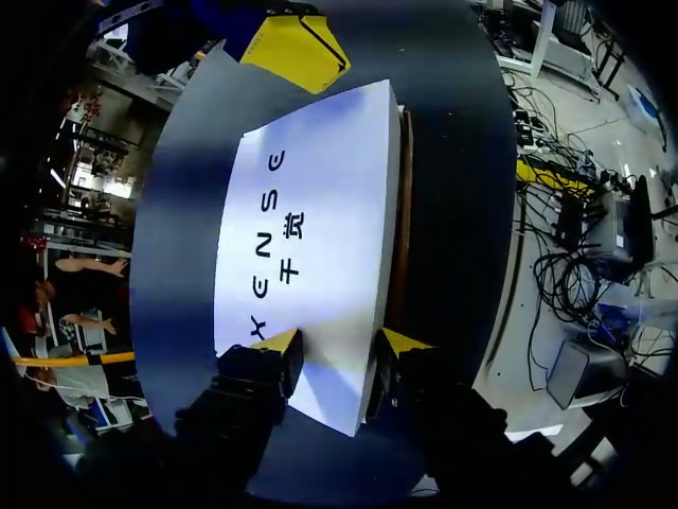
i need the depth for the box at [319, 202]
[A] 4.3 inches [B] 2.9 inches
[A]

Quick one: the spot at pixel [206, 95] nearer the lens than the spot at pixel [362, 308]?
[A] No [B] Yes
[A]

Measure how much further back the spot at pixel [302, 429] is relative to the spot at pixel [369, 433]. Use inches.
0.9 inches

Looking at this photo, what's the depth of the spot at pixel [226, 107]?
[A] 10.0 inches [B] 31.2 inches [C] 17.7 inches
[A]

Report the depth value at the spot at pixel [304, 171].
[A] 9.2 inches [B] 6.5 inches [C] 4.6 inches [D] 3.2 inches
[C]

